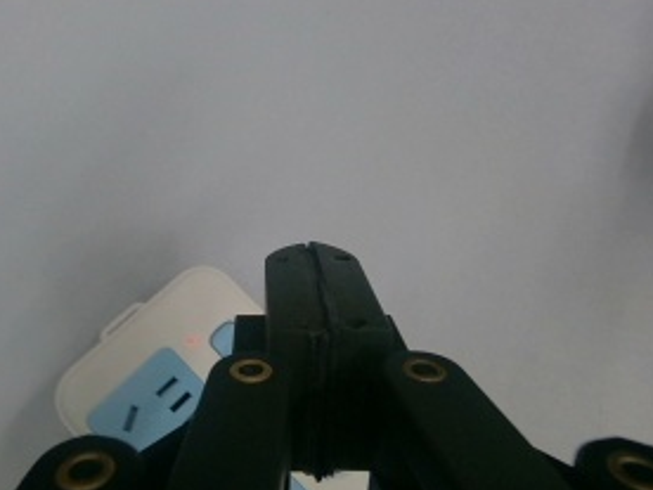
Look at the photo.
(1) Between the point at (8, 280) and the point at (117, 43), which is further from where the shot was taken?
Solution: Of the point at (117, 43) and the point at (8, 280), the one sitting further away is the point at (117, 43).
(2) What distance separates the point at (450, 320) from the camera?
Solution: The estimated depth of the point at (450, 320) from the camera is 22.3 centimetres.
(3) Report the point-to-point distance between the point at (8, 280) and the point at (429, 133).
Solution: Straight-line distance, the point at (8, 280) to the point at (429, 133): 19.9 centimetres.
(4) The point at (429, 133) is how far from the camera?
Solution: From the look of it, the point at (429, 133) is 25.9 centimetres from the camera.
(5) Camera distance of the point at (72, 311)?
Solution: The range from the camera to the point at (72, 311) is 18.5 centimetres.
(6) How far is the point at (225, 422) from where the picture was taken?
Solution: The camera sees the point at (225, 422) at a depth of 6.0 centimetres.
